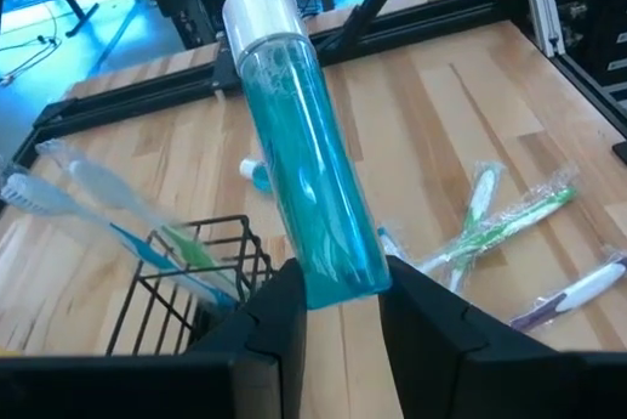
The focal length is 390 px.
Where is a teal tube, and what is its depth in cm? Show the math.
Location: (319, 194)
Edges: (273, 37), (351, 298)
Apparent size = sqrt((351 - 273)^2 + (298 - 37)^2) = 272 px
Actual size ≈ 6.7 cm
Distance = focal length * actual size / apparent size = 390 * 6.7 / 272 = 9.6 cm
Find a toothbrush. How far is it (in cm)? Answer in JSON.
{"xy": [92, 175], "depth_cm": 18.1}
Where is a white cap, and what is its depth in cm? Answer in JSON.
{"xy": [262, 16], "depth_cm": 10.2}
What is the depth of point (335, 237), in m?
0.09
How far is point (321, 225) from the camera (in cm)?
8.8
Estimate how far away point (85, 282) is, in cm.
39.6
